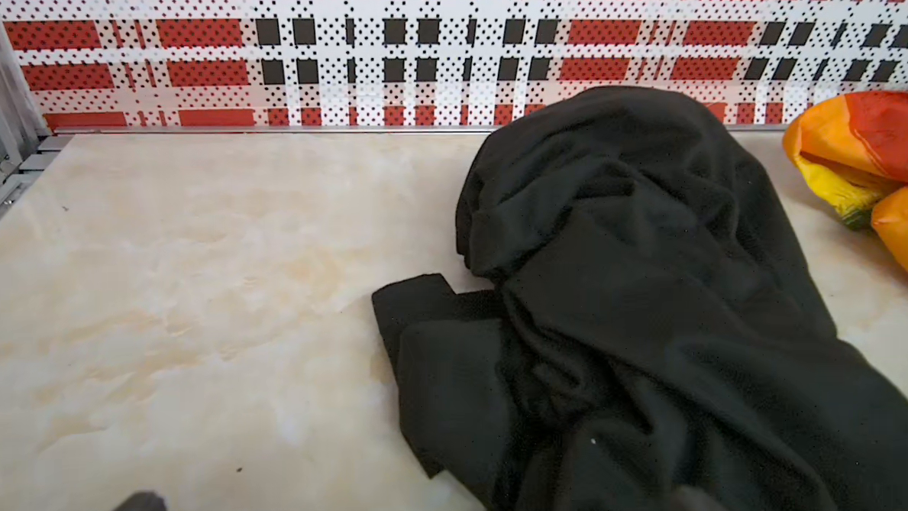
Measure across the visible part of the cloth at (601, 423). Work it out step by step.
Actual size ~ 13.6 cm
Edge pixels: (455, 475), (837, 340)
Size in the image = sqrt((837 - 455)**2 + (475 - 340)**2) = 405 px
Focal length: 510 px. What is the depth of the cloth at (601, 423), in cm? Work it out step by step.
Distance = focal length * actual size / size in the image = 510 * 13.6 / 405 = 17.1 cm
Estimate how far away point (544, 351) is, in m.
0.188
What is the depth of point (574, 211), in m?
0.207
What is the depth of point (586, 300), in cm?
18.0
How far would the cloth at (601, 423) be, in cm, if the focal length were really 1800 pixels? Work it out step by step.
Distance = focal length * actual size / size in the image = 1800 * 13.6 / 405 = 60.4 cm
